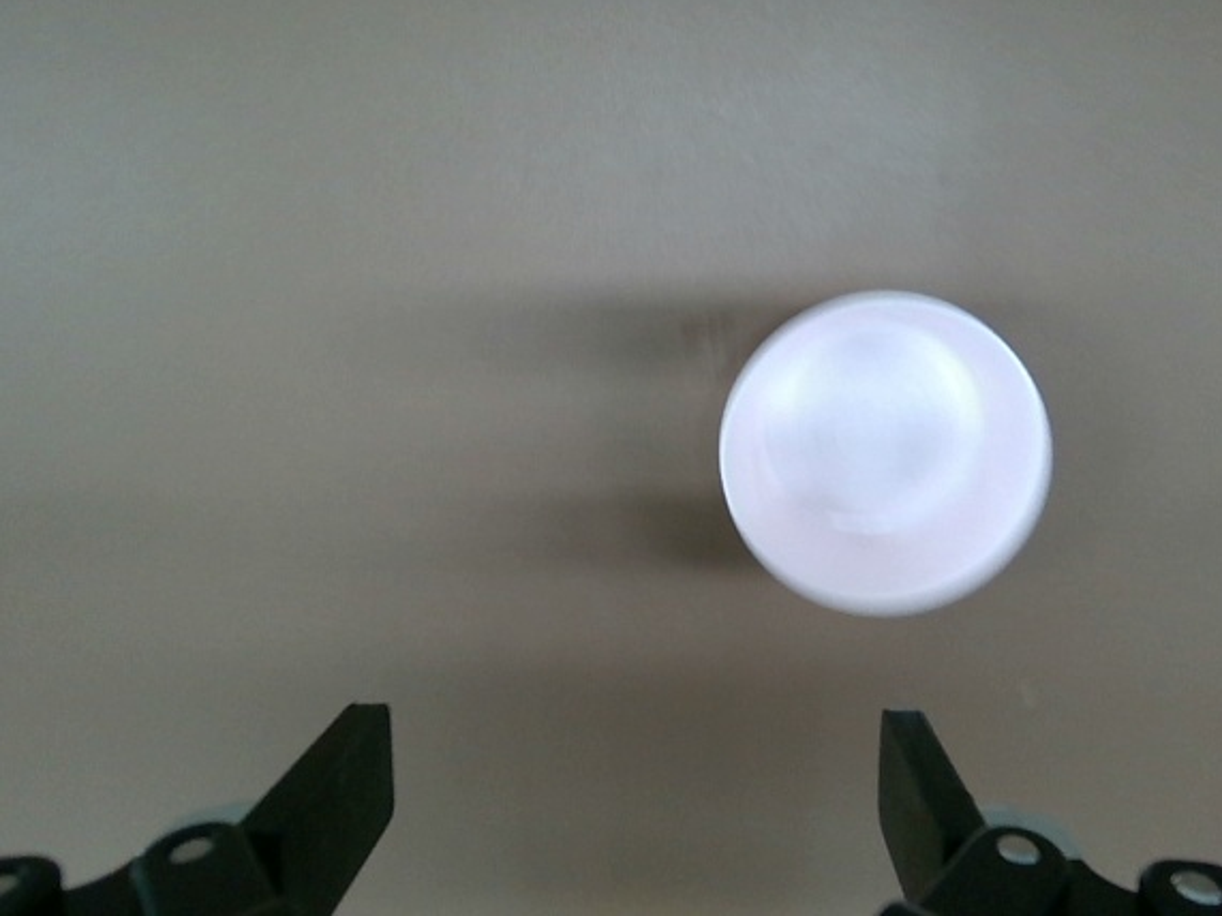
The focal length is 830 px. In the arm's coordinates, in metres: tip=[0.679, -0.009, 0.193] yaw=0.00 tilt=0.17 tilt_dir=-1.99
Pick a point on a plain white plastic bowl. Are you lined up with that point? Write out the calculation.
Plain white plastic bowl: at (887, 435)
Where the gripper would land: (699, 443)
Error right in the image ≈ 0.078 m
Error up in the image ≈ 0.005 m
Image right, in the arm's axes = (cos(yaw), sin(yaw)) = (cos(0.00), sin(0.00)) = (1.000, 0.000)
Image up, in the arm's axes = (-sin(yaw), cos(yaw)) = (0.000, 1.000)
Move = error right × image right + error up × image up = 0.078 × (1.000, 0.000) + 0.005 × (0.000, 1.000) = (0.078, 0.005) m
Target = tip + move = (0.679, -0.009) + (0.078, 0.005) = (0.757, -0.004) m
Length of the move = √(0.078² + 0.005²) = 0.078 m
Lined up (within 0.02 m)? 0.078 ≥ 0.02, so no
